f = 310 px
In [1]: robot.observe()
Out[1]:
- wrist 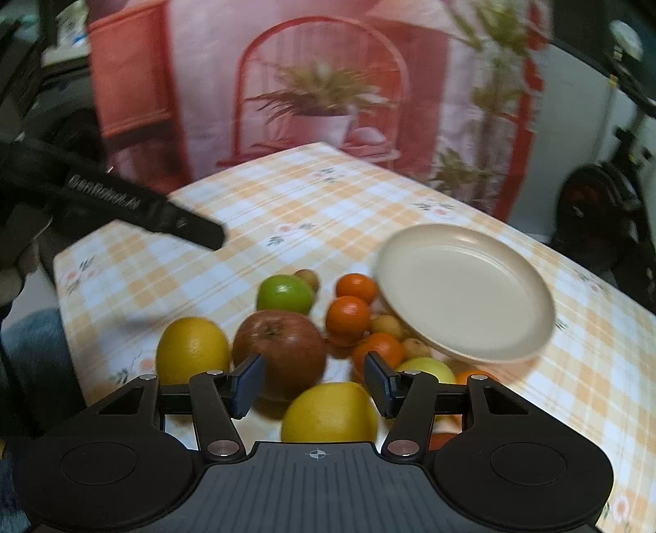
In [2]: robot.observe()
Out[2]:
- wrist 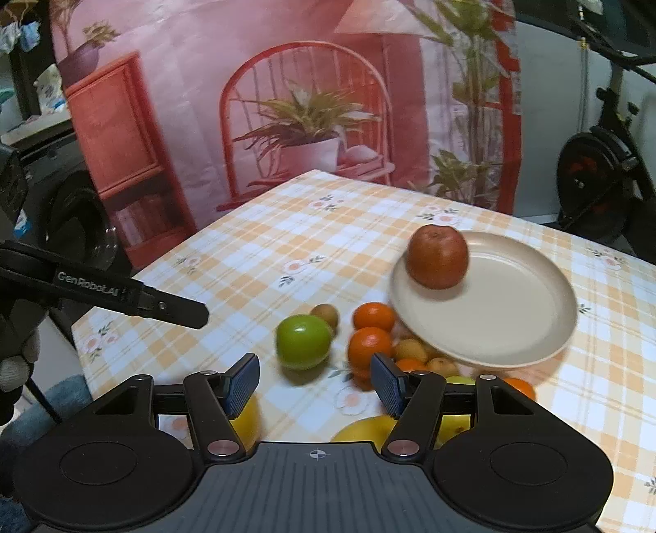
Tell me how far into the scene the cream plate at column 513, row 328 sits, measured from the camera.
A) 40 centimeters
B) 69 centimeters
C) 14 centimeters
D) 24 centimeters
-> D) 24 centimeters
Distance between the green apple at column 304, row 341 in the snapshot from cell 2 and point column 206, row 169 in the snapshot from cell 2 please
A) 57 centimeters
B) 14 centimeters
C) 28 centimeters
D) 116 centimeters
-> A) 57 centimeters
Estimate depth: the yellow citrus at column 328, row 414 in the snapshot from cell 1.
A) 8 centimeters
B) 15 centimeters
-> B) 15 centimeters
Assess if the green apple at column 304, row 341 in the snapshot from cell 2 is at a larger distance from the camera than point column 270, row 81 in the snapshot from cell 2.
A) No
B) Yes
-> A) No
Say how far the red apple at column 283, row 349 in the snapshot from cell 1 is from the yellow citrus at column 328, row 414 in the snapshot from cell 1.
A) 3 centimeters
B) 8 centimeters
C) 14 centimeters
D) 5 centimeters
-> D) 5 centimeters
